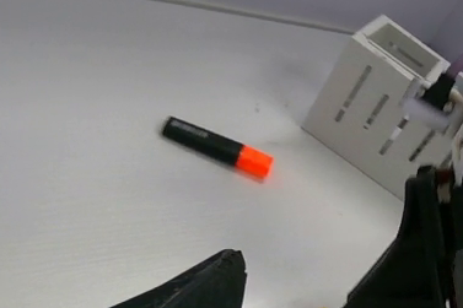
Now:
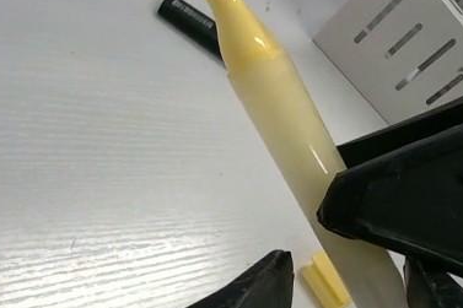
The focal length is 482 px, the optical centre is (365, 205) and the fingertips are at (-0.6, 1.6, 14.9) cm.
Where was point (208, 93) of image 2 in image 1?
[210, 191]
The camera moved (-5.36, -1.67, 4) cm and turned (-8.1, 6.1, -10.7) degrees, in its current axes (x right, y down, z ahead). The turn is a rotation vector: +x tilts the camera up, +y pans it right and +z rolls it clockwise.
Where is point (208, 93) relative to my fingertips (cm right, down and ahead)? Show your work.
Match in image 1: (210, 191)
Lens distortion: small
With the camera's turn undone = (210, 191) rotated by (8.1, -6.1, 10.7) degrees = (160, 85)
Disparity in x = 160 − 208 = -48 px
Pixels from centre = 160 − 365 = -205 px
Depth = (focal length × move right − pixels from centre × move ahead) / disparity = (482 × (-5.36) − (-205) × 4) / (-48) = (-2583.52 − (-820)) / (-48) = -1763.52 / (-48) = 36.7 cm
Right of the camera ≈ -12.1 cm
Down from the camera ≈ -8.6 cm
From the fingertips = (right, down, depth) − fingertips = (-12.1, -8.6, 36.7) − (-0.6, 1.6, 14.9) = (-11.5, -10.2, 21.8) cm
Would the fingertips close on that exact spot? no
